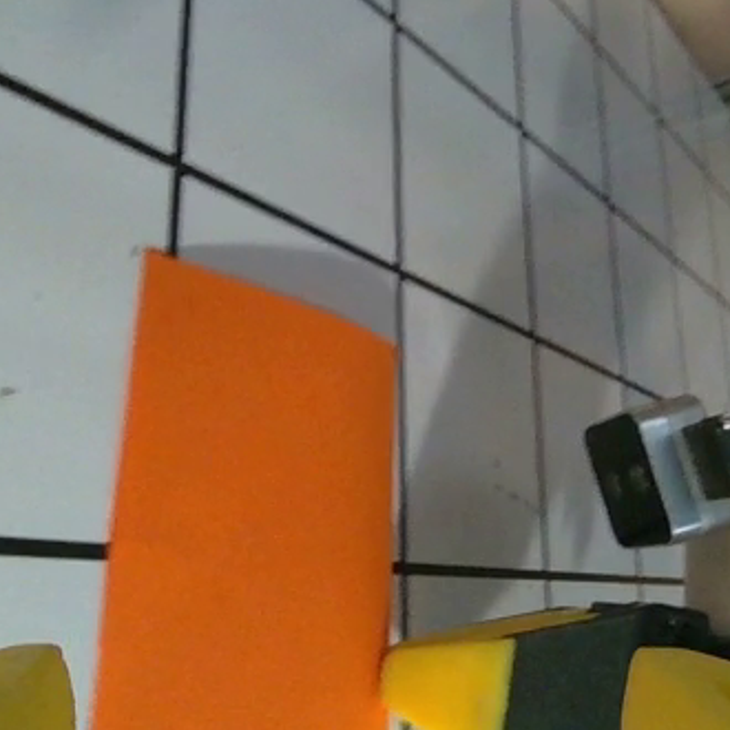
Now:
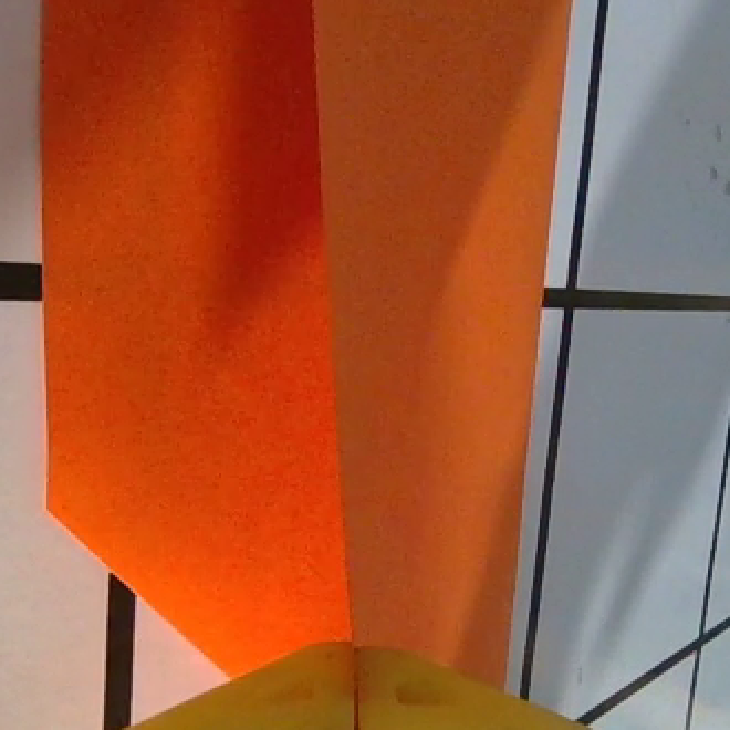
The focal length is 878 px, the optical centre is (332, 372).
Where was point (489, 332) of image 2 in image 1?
[351, 587]
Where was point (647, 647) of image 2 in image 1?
out of view
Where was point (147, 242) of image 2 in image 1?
[168, 535]
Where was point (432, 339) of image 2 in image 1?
[315, 589]
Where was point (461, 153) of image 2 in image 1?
[322, 485]
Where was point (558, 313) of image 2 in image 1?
[397, 578]
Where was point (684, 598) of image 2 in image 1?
out of view
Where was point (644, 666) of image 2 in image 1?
out of view
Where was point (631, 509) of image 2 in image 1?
hidden
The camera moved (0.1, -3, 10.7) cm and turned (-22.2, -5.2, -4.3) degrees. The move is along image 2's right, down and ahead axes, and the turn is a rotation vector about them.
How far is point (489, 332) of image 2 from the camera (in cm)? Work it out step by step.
In image 1: (351, 587)
Lens distortion: small
Without the rotation = (351, 587) rotated by (22.2, 5.2, 4.3) degrees = (428, 246)
Disparity in y = 246 - 332 = -86 px
Pixels from centre = 246 - 372 = -126 px
Depth = (focal length * move down - pixels from centre * move ahead) / disparity = (878 * (-3) - (-126) * 10.7) / (-86) = (-2634 - (-1348.2)) / (-86) = -1285.8 / (-86) = 15.0 cm
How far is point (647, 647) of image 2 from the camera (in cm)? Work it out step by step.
In image 1: out of view, so can't triangulate
Estimated depth: about 22.9 cm
